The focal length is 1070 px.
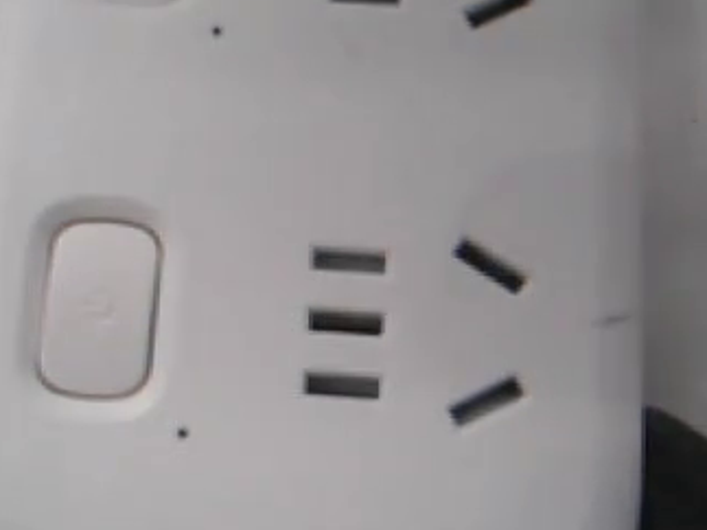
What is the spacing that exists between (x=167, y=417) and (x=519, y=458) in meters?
0.033

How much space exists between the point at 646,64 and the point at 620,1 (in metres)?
0.044

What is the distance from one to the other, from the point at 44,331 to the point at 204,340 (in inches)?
0.59

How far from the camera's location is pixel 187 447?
0.322ft

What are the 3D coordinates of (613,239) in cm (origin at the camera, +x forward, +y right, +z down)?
(10.7, 2.5, -0.2)

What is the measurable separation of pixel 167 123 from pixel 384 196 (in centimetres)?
2.2

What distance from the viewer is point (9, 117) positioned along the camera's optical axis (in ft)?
0.342

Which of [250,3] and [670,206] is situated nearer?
[250,3]

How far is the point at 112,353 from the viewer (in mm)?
100

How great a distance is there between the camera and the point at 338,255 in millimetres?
104

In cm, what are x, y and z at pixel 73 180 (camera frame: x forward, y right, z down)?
(10.3, -2.7, -0.8)

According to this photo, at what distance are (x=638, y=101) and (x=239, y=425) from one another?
0.052 m

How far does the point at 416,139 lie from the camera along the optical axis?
0.348 ft

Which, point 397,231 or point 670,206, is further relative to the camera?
point 670,206

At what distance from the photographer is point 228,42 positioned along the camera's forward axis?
0.350ft

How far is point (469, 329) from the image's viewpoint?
0.337ft

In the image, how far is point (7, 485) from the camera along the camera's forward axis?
9.6 cm

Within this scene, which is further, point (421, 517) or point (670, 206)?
point (670, 206)

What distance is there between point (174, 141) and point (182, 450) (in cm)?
3.0

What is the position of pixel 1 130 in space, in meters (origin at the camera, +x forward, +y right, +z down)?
(0.104, -0.035, -0.013)

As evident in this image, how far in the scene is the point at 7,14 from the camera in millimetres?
107
